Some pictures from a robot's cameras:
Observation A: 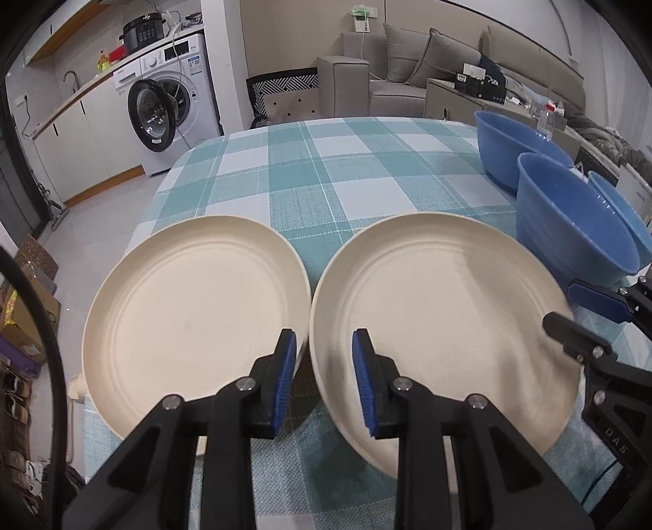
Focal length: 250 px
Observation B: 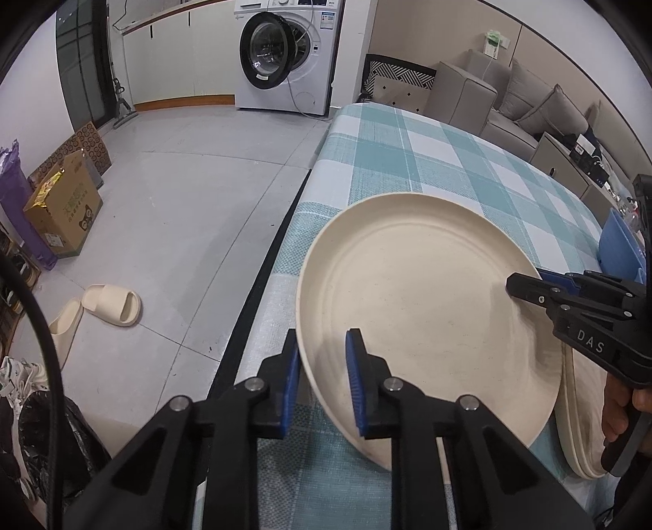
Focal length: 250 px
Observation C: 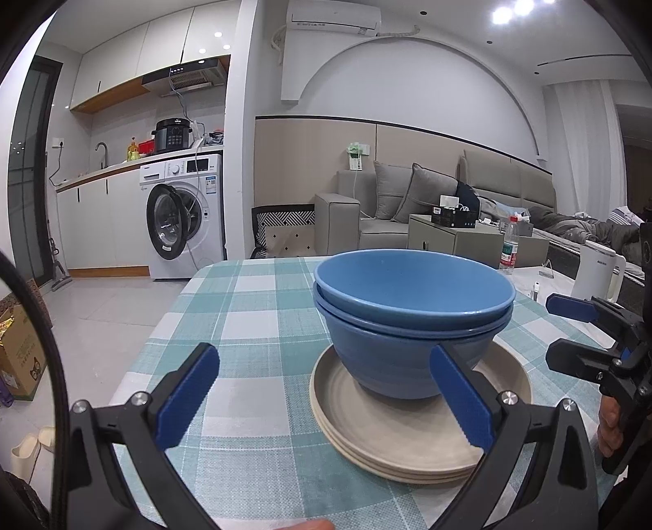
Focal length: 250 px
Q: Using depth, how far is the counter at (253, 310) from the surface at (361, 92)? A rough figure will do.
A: approx. 226 cm
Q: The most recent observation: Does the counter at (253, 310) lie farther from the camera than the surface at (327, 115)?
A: no
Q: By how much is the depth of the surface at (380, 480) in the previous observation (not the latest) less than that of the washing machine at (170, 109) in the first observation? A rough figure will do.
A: 81 cm
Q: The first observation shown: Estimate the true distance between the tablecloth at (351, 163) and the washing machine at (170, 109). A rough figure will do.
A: approx. 119 cm
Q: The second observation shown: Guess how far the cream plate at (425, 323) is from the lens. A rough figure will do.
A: approx. 15 cm
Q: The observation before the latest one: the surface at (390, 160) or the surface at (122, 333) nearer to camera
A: the surface at (390, 160)
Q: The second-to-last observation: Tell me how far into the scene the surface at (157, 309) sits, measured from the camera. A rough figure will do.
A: approx. 58 cm
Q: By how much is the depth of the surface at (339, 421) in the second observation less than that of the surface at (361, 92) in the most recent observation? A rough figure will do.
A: 178 cm
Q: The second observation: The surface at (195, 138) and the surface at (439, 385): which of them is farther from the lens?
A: the surface at (195, 138)
